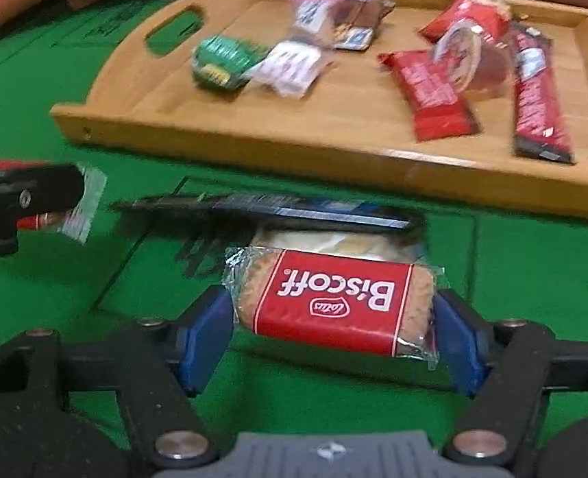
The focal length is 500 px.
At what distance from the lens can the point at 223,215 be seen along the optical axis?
0.230 m

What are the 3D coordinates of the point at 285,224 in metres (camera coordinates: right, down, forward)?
(-0.004, -0.006, 0.223)

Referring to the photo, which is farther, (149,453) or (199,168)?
(199,168)

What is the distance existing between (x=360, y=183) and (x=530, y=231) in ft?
0.285

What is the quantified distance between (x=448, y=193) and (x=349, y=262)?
10.4 centimetres

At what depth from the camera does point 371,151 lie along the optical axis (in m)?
0.234

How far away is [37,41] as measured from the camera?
1.614ft

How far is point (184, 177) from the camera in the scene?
280 mm

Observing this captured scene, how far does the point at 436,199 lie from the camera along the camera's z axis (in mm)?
245

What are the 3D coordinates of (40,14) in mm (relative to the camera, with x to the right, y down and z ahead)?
(-340, -281, 565)

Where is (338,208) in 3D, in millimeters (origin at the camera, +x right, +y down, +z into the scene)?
(19, -13, 222)

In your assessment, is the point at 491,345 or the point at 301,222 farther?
the point at 301,222

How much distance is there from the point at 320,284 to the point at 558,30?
13.72 inches

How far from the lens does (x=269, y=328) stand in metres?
0.148

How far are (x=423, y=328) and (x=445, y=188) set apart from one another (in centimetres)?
11.4

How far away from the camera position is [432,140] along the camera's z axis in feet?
0.866

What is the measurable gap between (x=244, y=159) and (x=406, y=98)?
10.8cm

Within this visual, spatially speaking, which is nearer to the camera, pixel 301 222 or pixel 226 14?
pixel 301 222

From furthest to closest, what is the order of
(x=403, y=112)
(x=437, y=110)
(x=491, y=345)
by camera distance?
(x=403, y=112), (x=437, y=110), (x=491, y=345)

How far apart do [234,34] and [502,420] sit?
1.299 ft

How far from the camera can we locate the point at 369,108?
0.294 meters

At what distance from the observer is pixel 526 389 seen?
71 millimetres

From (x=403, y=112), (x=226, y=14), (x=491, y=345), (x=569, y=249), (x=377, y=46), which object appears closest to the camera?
(x=491, y=345)
